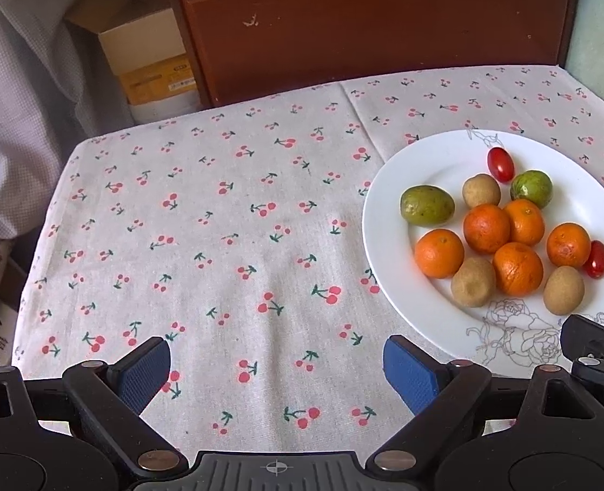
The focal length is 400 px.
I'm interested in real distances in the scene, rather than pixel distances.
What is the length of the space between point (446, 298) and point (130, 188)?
267 mm

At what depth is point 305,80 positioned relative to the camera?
40.8 centimetres

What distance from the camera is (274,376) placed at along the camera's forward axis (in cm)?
21.6

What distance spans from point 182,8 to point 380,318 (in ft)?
1.112

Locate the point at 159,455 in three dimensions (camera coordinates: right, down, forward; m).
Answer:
(-0.025, 0.037, 0.061)

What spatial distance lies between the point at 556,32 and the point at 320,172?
358 mm

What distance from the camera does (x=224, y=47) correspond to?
14.68 inches

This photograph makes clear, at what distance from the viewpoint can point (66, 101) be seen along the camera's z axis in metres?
0.468

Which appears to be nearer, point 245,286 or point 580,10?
point 245,286

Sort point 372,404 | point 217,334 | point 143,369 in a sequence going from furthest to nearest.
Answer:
point 217,334 > point 372,404 > point 143,369

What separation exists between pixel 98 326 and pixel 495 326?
0.821ft

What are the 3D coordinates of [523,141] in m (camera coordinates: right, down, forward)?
(0.184, -0.085, 0.290)

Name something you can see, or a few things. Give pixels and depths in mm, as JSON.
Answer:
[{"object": "cherry-print cloth", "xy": [223, 223], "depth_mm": 289}]

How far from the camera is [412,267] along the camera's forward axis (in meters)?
0.238

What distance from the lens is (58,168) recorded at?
45.0 cm

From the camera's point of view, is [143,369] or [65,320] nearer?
[143,369]

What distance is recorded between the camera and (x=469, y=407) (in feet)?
0.252

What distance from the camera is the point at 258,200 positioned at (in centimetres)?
29.9
